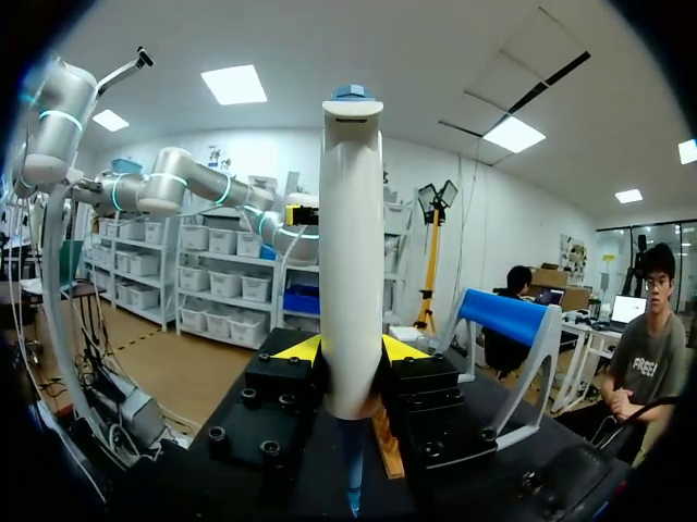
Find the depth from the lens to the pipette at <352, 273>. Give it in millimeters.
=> 77 mm
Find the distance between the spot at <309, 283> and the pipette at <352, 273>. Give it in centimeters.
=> 254.1 cm
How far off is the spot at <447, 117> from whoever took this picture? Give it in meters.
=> 1.977 m
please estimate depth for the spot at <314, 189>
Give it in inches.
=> 100.3 in
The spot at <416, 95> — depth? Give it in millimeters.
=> 1722 mm
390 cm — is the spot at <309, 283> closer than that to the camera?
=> yes
